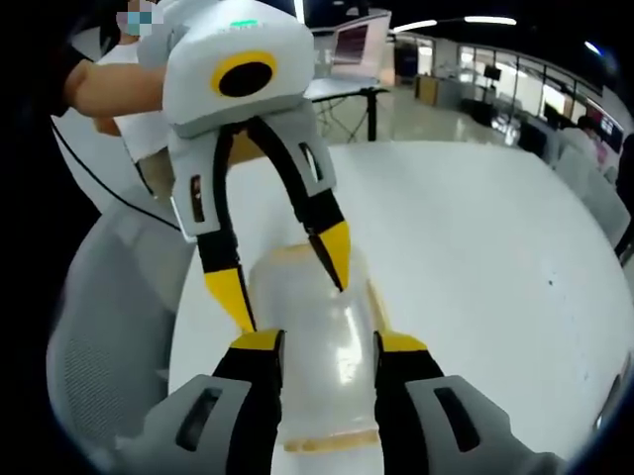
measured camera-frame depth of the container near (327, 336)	20.7cm.
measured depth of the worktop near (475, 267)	23.6cm.
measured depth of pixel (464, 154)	45.5cm.
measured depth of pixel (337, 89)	45.9cm.
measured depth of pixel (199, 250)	10.1cm.
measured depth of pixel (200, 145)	9.5cm.
